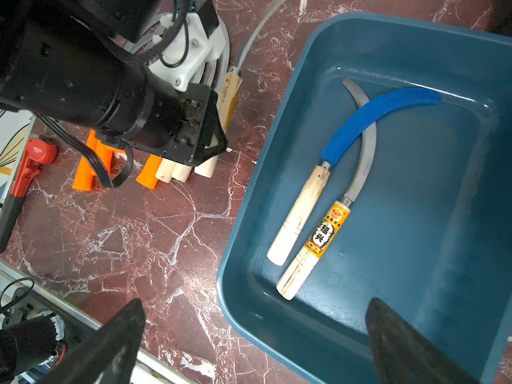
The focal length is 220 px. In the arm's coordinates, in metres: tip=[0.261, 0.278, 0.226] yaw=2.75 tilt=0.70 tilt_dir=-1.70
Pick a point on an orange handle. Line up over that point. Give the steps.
Orange handle: at (147, 179)
Spot straight below the gripper: (288, 258)
Offset right in the picture ≈ -0.211 m
Offset up in the picture ≈ 0.105 m
Picture right, in the arm's axes = (cos(yaw), sin(yaw)) = (cos(2.75), sin(2.75)) = (-0.924, 0.382)
Picture up, in the arm's axes = (-sin(yaw), cos(yaw)) = (-0.382, -0.924)
Move = offset right * picture right + offset up * picture up = -0.211 * (-0.924, 0.382) + 0.105 * (-0.382, -0.924) = (0.155, -0.178) m
Goal = tip + move = (0.261, 0.278) + (0.155, -0.178) = (0.416, 0.100) m
Length of the move = sqrt(0.155^2 + (-0.178)^2) = 0.236 m
Lined up before the move (within 0.02 m)? 0.236 >= 0.02, so no
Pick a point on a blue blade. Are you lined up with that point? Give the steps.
Blue blade: at (405, 97)
Spot straight below the gripper: (288, 258)
Offset right in the picture ≈ 0.153 m
Offset up in the picture ≈ 0.188 m
Picture right, in the arm's axes = (cos(yaw), sin(yaw)) = (cos(2.75), sin(2.75)) = (-0.924, 0.382)
Picture up, in the arm's axes = (-sin(yaw), cos(yaw)) = (-0.382, -0.924)
Move = offset right * picture right + offset up * picture up = 0.153 * (-0.924, 0.382) + 0.188 * (-0.382, -0.924) = (-0.213, -0.115) m
Goal = tip + move = (0.261, 0.278) + (-0.213, -0.115) = (0.048, 0.163) m
Length of the move = sqrt((-0.213)^2 + (-0.115)^2) = 0.242 m
Lined up (within 0.02 m)? 0.242 >= 0.02, so no
